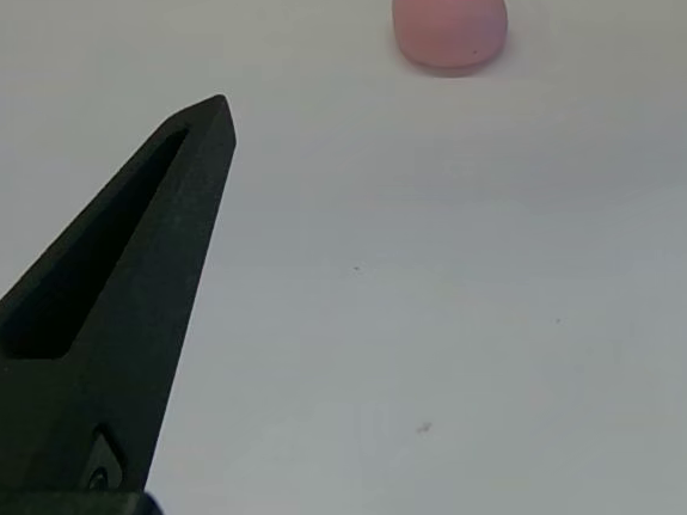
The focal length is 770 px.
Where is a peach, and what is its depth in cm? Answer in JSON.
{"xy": [448, 13], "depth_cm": 38.3}
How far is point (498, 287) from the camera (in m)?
0.307
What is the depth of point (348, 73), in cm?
40.3
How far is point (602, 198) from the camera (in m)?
0.339
